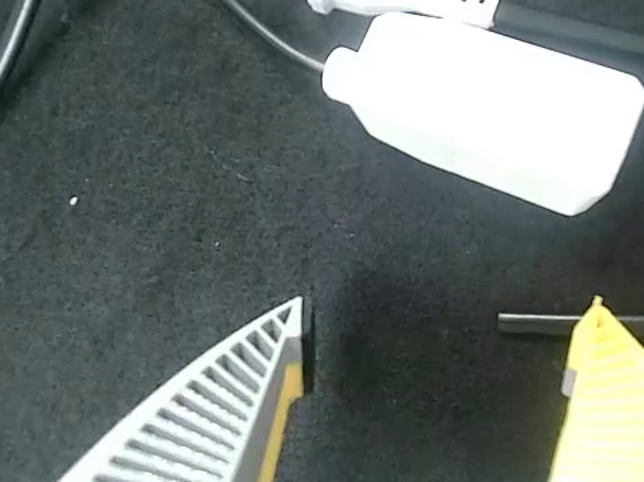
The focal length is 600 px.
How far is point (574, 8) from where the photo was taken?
150 mm

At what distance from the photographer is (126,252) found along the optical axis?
175 millimetres

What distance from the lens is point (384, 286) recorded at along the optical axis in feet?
0.510

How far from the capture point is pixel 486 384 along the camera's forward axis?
146 millimetres

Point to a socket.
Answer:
(487,112)

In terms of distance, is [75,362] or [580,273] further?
[75,362]

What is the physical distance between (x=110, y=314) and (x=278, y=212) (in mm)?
57

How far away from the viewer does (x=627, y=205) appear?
5.53 inches

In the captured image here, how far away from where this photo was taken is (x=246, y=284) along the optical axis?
16.5 cm

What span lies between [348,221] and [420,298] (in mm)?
28

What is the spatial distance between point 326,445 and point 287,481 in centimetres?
1.4

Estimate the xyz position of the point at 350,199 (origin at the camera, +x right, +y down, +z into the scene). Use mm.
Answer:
(7, -11, 160)

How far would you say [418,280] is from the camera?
153 mm

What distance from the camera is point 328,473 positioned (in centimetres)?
15.8

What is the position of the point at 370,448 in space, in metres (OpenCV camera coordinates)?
(0.012, 0.052, 0.153)

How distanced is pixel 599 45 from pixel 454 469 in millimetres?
110
